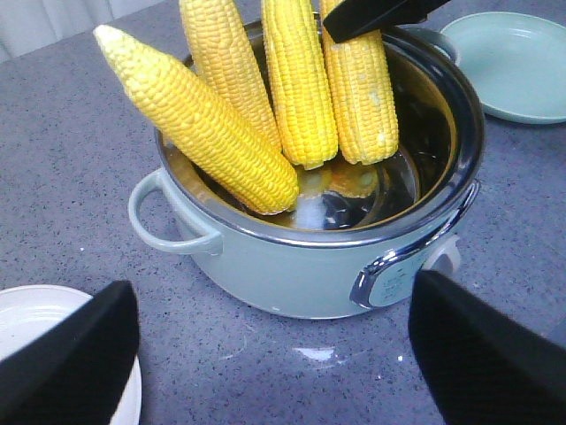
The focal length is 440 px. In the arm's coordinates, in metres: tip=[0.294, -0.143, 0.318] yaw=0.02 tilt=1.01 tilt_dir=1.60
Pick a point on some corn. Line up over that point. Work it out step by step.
Corn: at (193, 117)
Where the gripper would land: below the picture
Error right in the picture ~ -0.050 m
Error up in the picture ~ 0.156 m
Picture right, in the arm's axes = (cos(yaw), sin(yaw)) = (cos(0.02), sin(0.02)) = (1.000, 0.020)
Picture up, in the arm's axes = (-sin(yaw), cos(yaw)) = (-0.020, 1.000)
Move = error right * picture right + error up * picture up = -0.050 * (1.000, 0.020) + 0.156 * (-0.020, 1.000) = (-0.053, 0.155) m
New position = tip + move = (0.294, -0.143) + (-0.053, 0.155) = (0.241, 0.012) m
Distance to move = sqrt((-0.053)**2 + 0.155**2) = 0.164 m
Lined up already (within 0.02 m)? 0.164 >= 0.02, so no
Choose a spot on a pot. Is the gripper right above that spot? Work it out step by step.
Pot: at (342, 256)
Where the gripper would land: below the picture
Error right in the picture ~ 0.044 m
Error up in the picture ~ 0.078 m
Picture right, in the arm's axes = (cos(yaw), sin(yaw)) = (cos(0.02), sin(0.02)) = (1.000, 0.020)
Picture up, in the arm's axes = (-sin(yaw), cos(yaw)) = (-0.020, 1.000)
Move = error right * picture right + error up * picture up = 0.044 * (1.000, 0.020) + 0.078 * (-0.020, 1.000) = (0.042, 0.079) m
New position = tip + move = (0.294, -0.143) + (0.042, 0.079) = (0.336, -0.064) m
Distance to move = sqrt(0.042**2 + 0.079**2) = 0.089 m
Lined up (within 0.02 m)? 0.089 >= 0.02, so no
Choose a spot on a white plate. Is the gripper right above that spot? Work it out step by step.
White plate: at (32, 309)
Where the gripper would land: below the picture
Error right in the picture ~ -0.198 m
Error up in the picture ~ 0.090 m
Picture right, in the arm's axes = (cos(yaw), sin(yaw)) = (cos(0.02), sin(0.02)) = (1.000, 0.020)
Picture up, in the arm's axes = (-sin(yaw), cos(yaw)) = (-0.020, 1.000)
Move = error right * picture right + error up * picture up = -0.198 * (1.000, 0.020) + 0.090 * (-0.020, 1.000) = (-0.200, 0.086) m
New position = tip + move = (0.294, -0.143) + (-0.200, 0.086) = (0.094, -0.057) m
Distance to move = sqrt((-0.200)**2 + 0.086**2) = 0.218 m
Lined up (within 0.02 m)? 0.218 >= 0.02, so no
